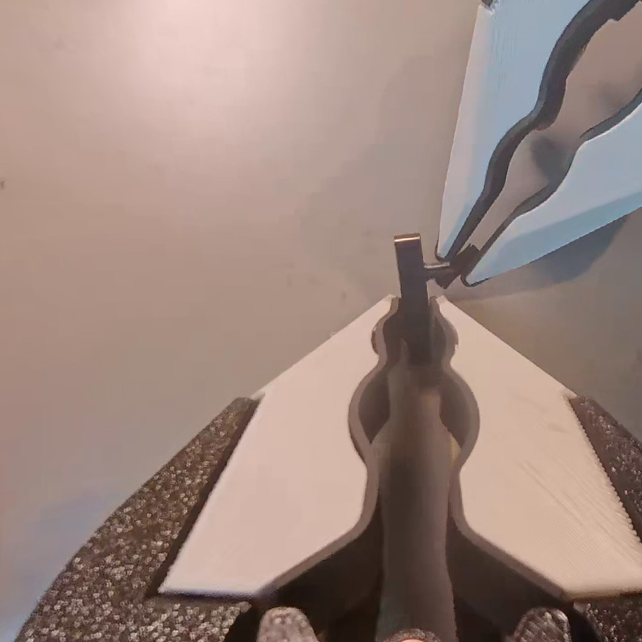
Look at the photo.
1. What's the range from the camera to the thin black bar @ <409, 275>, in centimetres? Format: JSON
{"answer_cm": 14.7}
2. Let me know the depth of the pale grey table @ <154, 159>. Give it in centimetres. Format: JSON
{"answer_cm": 17.4}
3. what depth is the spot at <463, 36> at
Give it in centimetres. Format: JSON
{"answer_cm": 18.6}
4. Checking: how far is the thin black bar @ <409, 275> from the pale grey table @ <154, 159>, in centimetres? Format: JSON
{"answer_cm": 8.9}
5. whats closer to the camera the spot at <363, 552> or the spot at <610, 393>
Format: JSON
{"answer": "spot at <363, 552>"}
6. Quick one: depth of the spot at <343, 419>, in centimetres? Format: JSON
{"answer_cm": 9.1}
